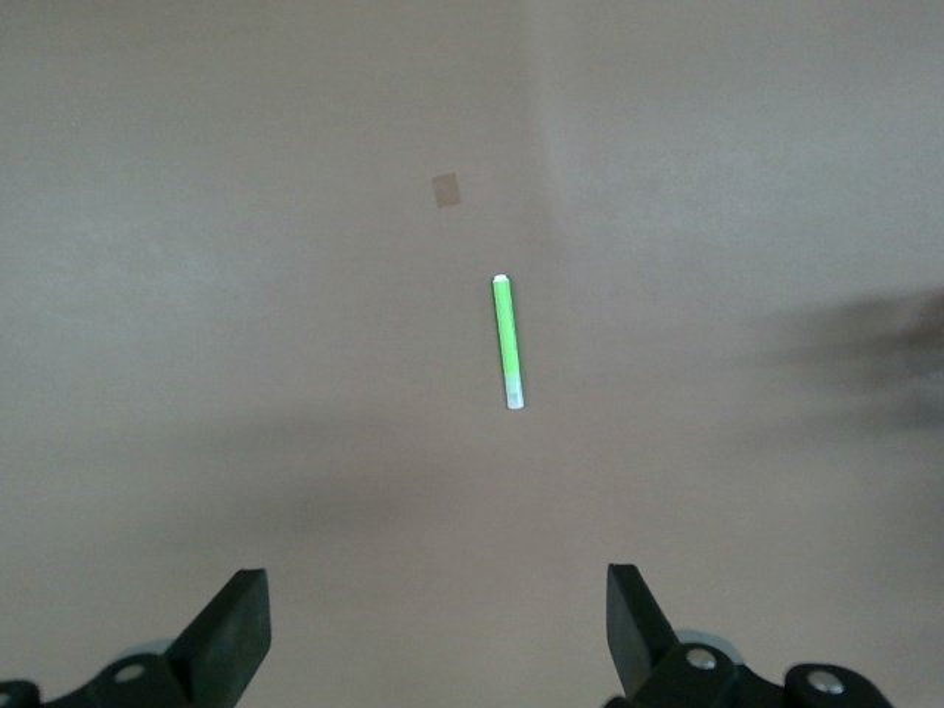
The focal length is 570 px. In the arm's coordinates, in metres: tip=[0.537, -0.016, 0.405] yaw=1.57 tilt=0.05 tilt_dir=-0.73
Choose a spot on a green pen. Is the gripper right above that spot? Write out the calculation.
Green pen: at (508, 339)
Where the gripper would land: (479, 372)
Gap right in the picture ≈ 0.029 m
Gap up in the picture ≈ 0.031 m
Picture right, in the arm's axes = (cos(yaw), sin(yaw)) = (cos(1.57), sin(1.57)) = (0.001, 1.000)
Picture up, in the arm's axes = (-sin(yaw), cos(yaw)) = (-1.000, 0.001)
Move = gap right · picture right + gap up · picture up = 0.029 · (0.001, 1.000) + 0.031 · (-1.000, 0.001) = (-0.031, 0.029) m
Target = tip + move = (0.537, -0.016) + (-0.031, 0.029) = (0.506, 0.013) m
Distance to move = √((-0.031)² + 0.029²) = 0.042 m
Lined up (within 0.02 m)? 0.042 ≥ 0.02, so no
